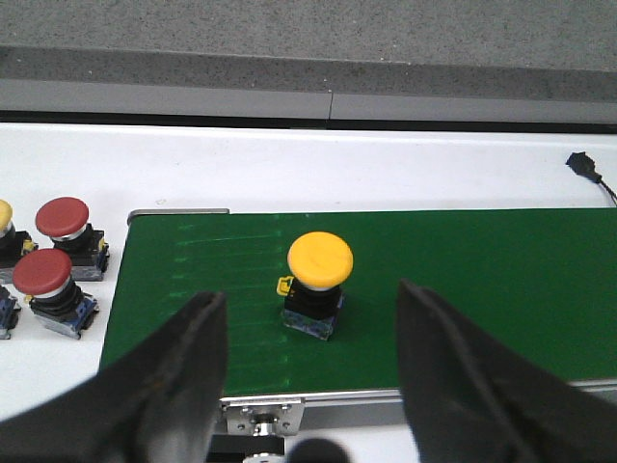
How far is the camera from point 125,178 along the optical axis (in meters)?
0.491

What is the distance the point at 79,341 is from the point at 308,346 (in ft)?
0.616

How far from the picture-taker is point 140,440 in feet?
0.222

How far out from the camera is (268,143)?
0.543 m

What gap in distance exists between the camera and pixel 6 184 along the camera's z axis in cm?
47.4

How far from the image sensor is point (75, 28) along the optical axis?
1.605 ft

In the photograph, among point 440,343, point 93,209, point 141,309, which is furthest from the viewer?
point 93,209

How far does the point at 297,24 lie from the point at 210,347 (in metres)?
0.488

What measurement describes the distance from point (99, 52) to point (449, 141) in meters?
0.393

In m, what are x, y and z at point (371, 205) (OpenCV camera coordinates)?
(0.065, -0.004, 0.492)

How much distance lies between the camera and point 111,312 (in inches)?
12.68

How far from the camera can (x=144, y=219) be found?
1.221 feet

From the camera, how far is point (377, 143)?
555 millimetres

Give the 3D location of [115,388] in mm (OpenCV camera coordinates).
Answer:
(-29, 27, 72)

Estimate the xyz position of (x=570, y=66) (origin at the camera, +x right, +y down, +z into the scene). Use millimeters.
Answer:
(280, -155, 512)

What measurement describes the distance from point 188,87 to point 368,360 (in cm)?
35.1

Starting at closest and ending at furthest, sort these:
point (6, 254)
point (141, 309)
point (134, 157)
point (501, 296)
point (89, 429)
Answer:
point (89, 429), point (141, 309), point (501, 296), point (6, 254), point (134, 157)

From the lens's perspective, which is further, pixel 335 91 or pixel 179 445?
pixel 335 91

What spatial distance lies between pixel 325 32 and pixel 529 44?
230mm

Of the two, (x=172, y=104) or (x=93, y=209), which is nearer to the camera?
(x=93, y=209)

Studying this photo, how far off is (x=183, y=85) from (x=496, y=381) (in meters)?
0.494

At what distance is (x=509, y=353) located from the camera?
8.4 cm

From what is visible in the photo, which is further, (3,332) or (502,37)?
(502,37)
